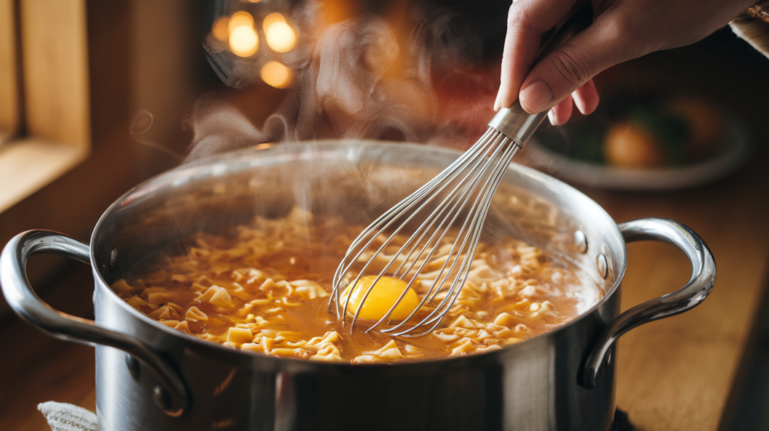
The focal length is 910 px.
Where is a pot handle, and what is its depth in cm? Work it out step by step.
Position in the image: (660, 302)
Endpoints: (586, 387), (694, 232)
Apparent size = sqrt((694 - 586)**2 + (387 - 232)**2) = 189 px
True size ~ 8.4 cm
Depth = focal length * true size / apparent size = 910 * 8.4 / 189 = 40.4 cm
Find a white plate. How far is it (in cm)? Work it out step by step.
Position in the image: (646, 176)
Endpoints: (525, 164), (746, 158)
Apparent size = sqrt((746 - 525)**2 + (164 - 158)**2) = 221 px
True size ~ 18.9 cm
Depth = focal length * true size / apparent size = 910 * 18.9 / 221 = 77.8 cm
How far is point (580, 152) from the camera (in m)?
0.809
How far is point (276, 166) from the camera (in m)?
0.567
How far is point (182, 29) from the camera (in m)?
0.778
